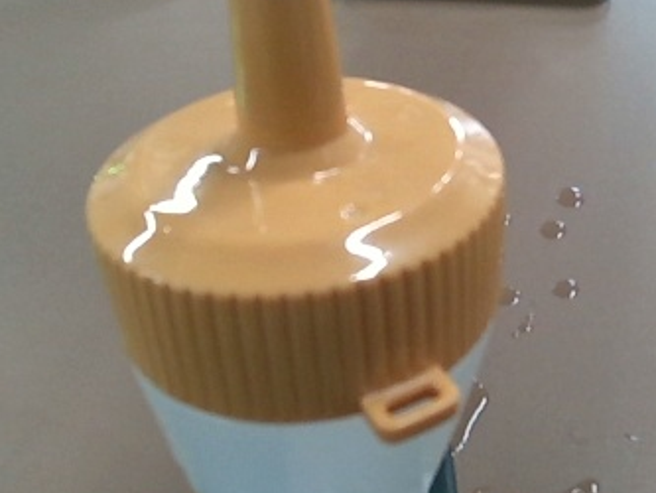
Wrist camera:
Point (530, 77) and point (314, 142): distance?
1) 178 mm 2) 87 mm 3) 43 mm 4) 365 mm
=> 4) 365 mm
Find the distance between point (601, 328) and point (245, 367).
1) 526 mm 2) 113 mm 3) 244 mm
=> 3) 244 mm
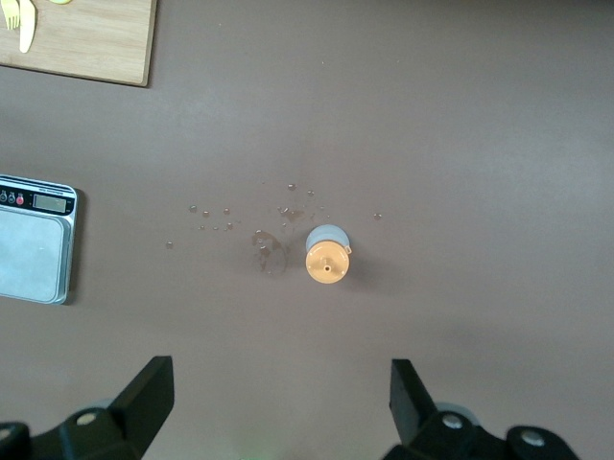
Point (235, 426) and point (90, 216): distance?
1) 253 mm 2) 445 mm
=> 2) 445 mm
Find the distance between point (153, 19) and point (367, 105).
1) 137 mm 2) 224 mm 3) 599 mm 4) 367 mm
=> 4) 367 mm
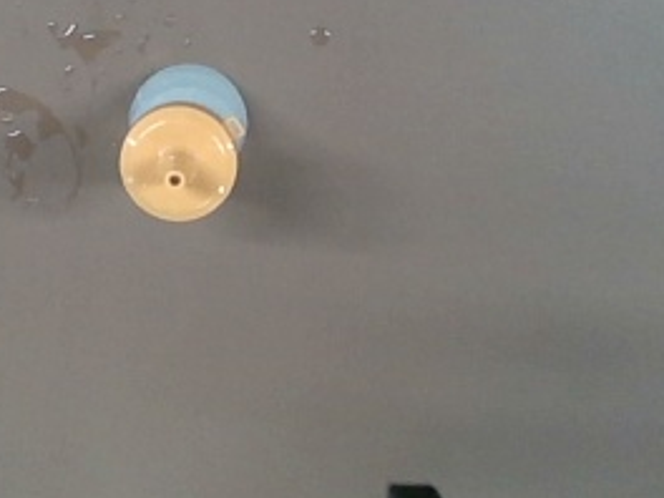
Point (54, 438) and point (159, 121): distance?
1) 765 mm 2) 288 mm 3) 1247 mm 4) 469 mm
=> 2) 288 mm
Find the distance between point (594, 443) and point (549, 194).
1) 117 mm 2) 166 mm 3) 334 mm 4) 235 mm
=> 2) 166 mm
